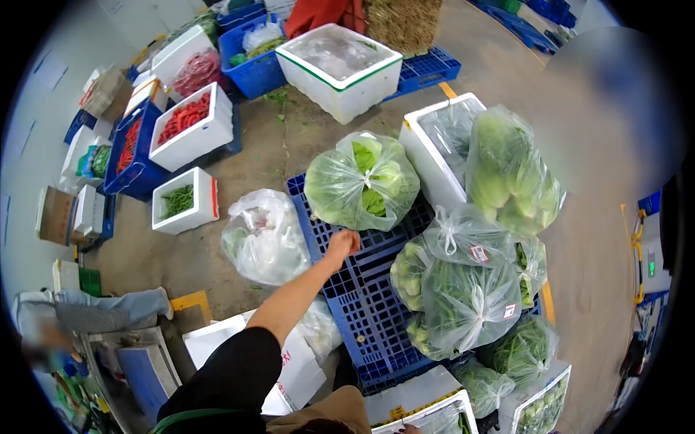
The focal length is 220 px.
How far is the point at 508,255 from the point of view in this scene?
0.550 meters

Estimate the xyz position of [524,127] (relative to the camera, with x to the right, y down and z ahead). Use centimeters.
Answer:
(58.0, -28.7, 46.6)

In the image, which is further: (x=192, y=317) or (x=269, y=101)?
(x=269, y=101)

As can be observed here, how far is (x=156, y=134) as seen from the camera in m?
1.036

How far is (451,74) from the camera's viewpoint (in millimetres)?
1294

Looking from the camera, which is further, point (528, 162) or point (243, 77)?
point (243, 77)

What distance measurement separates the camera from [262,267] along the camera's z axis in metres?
0.953

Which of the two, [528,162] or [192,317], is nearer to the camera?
[528,162]

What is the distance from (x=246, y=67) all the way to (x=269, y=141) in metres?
0.589

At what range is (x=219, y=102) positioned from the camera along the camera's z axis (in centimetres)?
106.2

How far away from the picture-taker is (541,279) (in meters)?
0.669

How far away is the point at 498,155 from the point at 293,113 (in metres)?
1.309

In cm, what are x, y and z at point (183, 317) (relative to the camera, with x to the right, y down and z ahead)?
(-108.8, 68.7, 117.9)

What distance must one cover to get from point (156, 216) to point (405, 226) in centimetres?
155.1

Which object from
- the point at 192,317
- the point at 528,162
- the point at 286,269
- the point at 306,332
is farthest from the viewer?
the point at 192,317

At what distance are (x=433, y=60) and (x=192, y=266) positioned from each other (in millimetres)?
2343

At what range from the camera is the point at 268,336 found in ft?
0.982

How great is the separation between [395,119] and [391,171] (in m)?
0.750

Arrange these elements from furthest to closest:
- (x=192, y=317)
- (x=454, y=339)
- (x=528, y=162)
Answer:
(x=192, y=317)
(x=454, y=339)
(x=528, y=162)

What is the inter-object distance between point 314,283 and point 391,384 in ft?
2.732

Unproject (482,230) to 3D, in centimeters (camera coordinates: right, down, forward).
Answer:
(44.1, 3.4, 58.1)

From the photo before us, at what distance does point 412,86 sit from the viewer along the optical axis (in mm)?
1321

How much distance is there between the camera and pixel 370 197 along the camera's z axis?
780 mm
